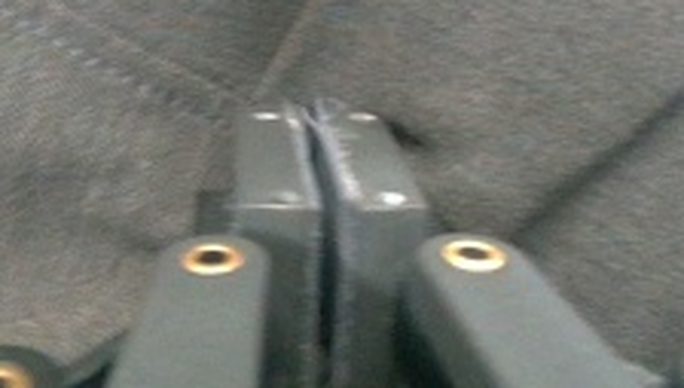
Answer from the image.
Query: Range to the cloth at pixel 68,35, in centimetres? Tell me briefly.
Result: Roughly 11.5 centimeters from the viewpoint.
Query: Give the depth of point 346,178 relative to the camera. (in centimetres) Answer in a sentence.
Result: It's roughly 8.8 centimeters from the lens.
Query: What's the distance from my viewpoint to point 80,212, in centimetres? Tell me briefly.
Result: 11.4 centimeters or so.
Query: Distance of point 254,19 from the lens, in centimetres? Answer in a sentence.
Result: The camera is 12.4 centimeters from point 254,19.
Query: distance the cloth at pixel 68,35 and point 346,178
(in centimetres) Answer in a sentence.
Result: They're about 6.3 centimeters apart.
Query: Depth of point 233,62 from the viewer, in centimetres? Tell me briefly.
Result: Close to 12.3 centimeters.
